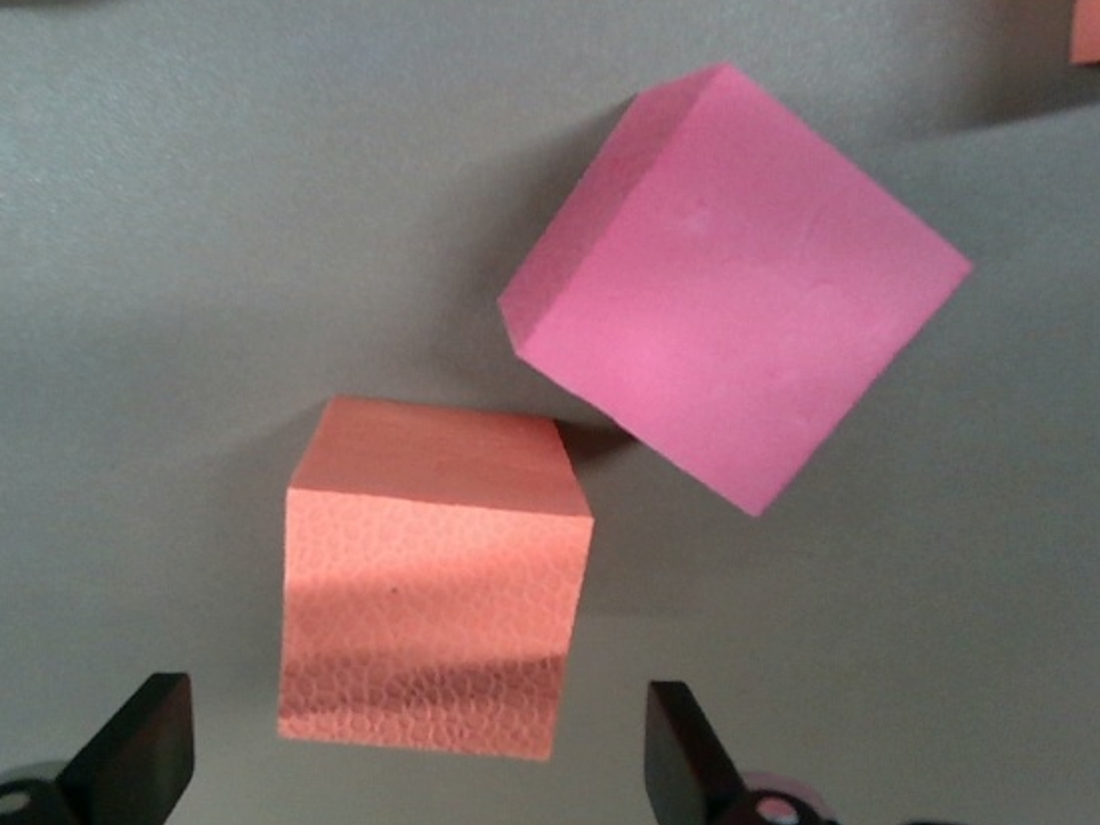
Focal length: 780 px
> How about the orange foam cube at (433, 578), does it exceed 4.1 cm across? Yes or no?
Yes
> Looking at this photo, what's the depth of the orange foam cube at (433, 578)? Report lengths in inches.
Roughly 5.9 in
